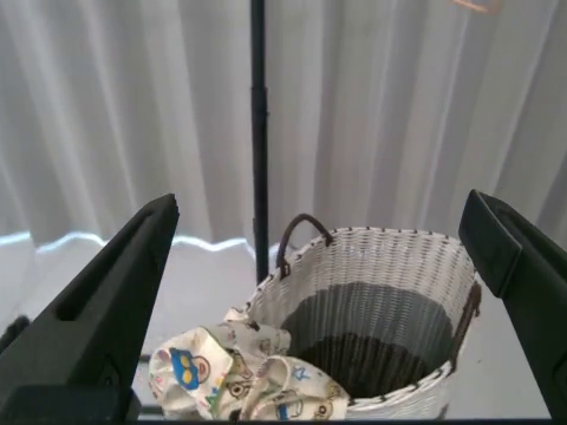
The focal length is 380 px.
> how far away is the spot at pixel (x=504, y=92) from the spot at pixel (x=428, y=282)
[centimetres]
70.8
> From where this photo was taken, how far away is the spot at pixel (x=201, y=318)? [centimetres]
112.8
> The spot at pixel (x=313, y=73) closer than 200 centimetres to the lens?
yes
